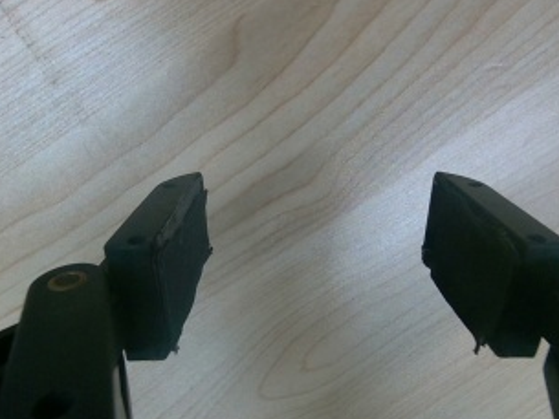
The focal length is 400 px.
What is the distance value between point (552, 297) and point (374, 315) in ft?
0.307

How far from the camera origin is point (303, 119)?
6.11 inches

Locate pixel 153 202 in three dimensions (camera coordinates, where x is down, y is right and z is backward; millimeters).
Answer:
(-2, -30, -95)

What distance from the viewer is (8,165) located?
6.09 inches

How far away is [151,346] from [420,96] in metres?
0.132

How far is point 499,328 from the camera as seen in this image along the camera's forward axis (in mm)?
78

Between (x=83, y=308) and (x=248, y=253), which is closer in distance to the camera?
(x=83, y=308)

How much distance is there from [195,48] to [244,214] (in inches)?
2.61

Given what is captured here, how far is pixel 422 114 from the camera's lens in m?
0.156

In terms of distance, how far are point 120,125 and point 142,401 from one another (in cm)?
11.2

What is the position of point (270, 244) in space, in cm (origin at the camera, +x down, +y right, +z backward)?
(1.4, -0.3, -15.9)

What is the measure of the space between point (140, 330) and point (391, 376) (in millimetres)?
123

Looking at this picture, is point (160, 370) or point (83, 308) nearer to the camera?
point (83, 308)

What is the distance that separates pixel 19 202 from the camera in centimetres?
15.6

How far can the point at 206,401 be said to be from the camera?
0.540ft

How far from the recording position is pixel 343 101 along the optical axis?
0.509ft

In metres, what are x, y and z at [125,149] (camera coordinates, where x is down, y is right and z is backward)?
(-0.023, -0.059, -0.155)

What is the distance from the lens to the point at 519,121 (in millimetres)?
157

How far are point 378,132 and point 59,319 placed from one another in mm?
128

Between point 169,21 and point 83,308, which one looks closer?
point 83,308

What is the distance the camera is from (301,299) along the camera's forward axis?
162mm
